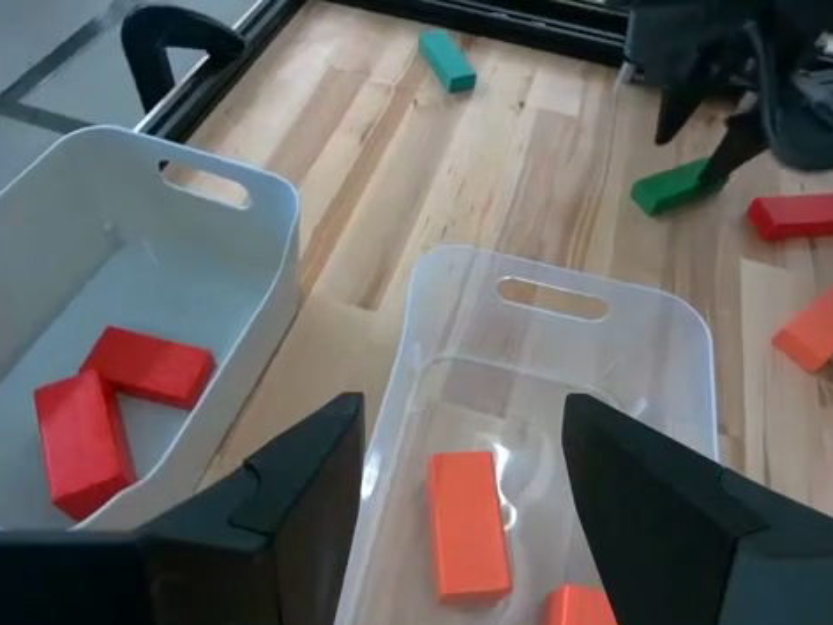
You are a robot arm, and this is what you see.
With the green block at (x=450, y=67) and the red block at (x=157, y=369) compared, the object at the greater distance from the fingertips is the green block.
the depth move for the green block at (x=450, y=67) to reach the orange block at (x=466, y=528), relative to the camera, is closer
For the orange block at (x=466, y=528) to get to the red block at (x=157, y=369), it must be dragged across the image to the left.
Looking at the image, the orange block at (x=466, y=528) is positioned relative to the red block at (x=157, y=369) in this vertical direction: down.
